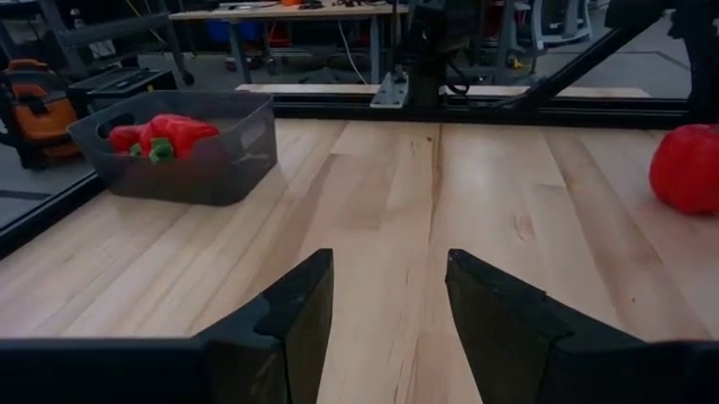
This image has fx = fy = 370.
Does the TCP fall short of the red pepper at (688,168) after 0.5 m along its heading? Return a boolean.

false

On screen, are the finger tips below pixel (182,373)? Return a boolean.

false

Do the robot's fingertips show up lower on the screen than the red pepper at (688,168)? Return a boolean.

true

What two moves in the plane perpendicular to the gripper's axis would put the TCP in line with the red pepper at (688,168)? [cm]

right: 27.3 cm, then down: 2.2 cm

